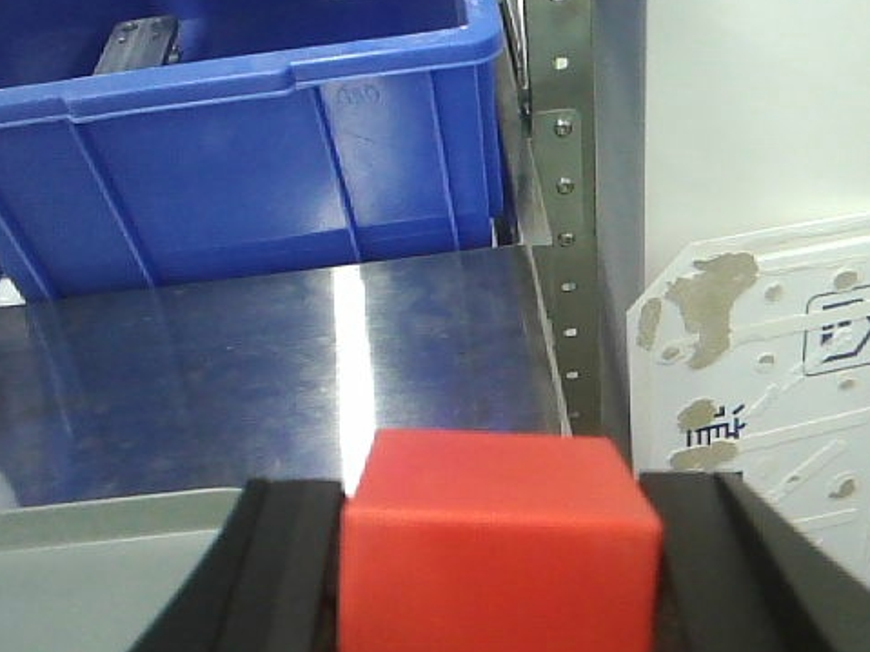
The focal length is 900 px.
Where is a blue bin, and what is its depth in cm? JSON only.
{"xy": [215, 89], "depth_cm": 48.0}
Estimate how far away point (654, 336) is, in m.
0.89
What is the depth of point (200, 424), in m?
0.46
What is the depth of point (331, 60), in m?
0.48
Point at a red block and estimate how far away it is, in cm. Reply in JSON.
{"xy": [493, 587], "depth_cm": 8.8}
